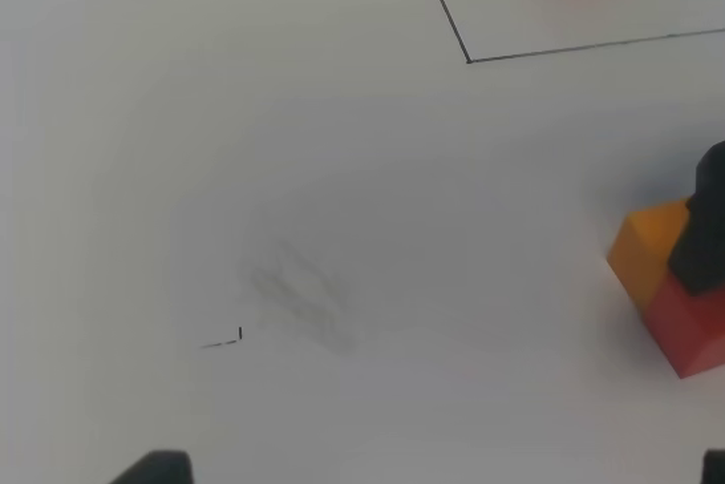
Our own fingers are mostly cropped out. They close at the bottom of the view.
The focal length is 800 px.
1. Tell me the gap between the fingertips and the red block at (707,331).
266 mm
2. Is the orange block at (647,236) rightward of where the gripper currently is? Answer yes or no.
yes
3. Along the approach vector, what's the offset from the TCP to the orange block at (647,236)?
265 mm
